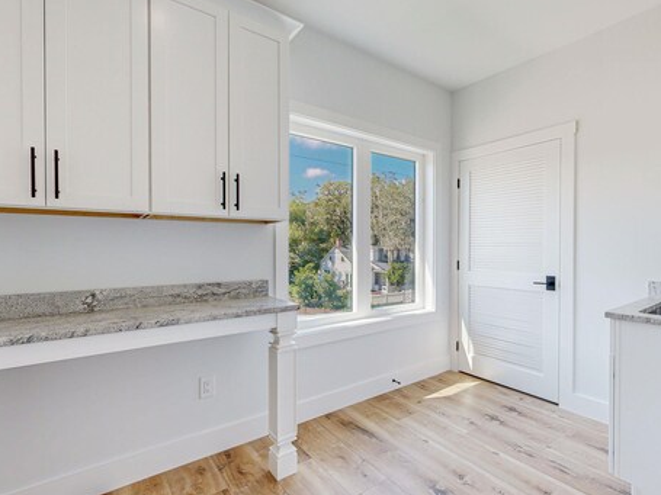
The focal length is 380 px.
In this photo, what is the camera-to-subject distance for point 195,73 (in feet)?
6.18

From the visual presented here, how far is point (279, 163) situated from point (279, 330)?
0.91 metres

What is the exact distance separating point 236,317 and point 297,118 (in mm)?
1434

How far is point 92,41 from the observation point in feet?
5.43

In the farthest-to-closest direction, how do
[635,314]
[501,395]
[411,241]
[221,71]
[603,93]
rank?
[411,241], [501,395], [603,93], [221,71], [635,314]

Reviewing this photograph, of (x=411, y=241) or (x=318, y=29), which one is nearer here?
(x=318, y=29)

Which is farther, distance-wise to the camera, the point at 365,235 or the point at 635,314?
the point at 365,235

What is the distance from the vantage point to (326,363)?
272 centimetres

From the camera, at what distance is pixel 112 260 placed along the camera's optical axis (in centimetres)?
199

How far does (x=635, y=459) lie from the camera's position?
1.58 m

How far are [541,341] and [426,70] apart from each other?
2.39 meters

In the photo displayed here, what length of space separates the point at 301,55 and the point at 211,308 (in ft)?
5.76

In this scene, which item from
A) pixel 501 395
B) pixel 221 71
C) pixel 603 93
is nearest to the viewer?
pixel 221 71

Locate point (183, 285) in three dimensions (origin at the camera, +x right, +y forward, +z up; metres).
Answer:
(-0.79, 2.15, -0.21)

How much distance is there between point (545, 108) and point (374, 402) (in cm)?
260

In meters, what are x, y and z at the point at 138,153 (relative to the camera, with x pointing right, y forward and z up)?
(-0.84, 1.76, 0.42)

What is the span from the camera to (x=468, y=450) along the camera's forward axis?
7.03 ft

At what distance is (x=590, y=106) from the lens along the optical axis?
2492 mm

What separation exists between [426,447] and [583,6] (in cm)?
284

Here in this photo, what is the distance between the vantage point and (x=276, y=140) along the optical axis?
2116 millimetres

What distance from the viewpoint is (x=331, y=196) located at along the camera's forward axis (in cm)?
289

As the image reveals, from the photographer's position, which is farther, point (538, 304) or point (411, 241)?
point (411, 241)

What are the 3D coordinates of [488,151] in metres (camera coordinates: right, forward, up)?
(1.37, 3.12, 0.82)
